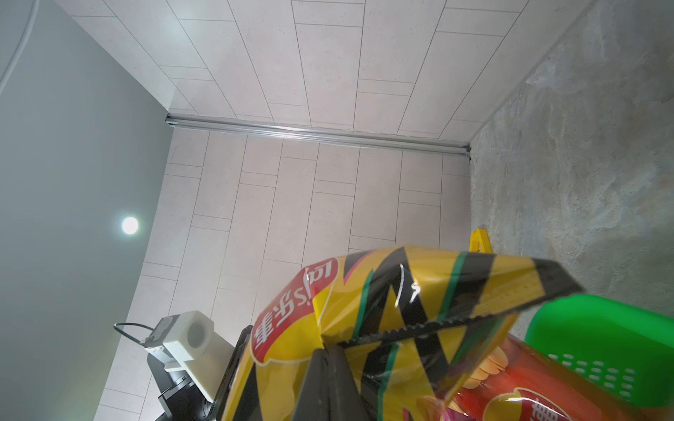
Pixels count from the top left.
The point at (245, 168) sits 77.5 cm from the camera.
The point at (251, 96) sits 66.3 cm from the camera.
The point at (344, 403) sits 6.3 cm from the camera.
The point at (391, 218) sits 70.7 cm from the camera.
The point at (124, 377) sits 66.5 cm from the camera.
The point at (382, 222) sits 70.7 cm from the camera.
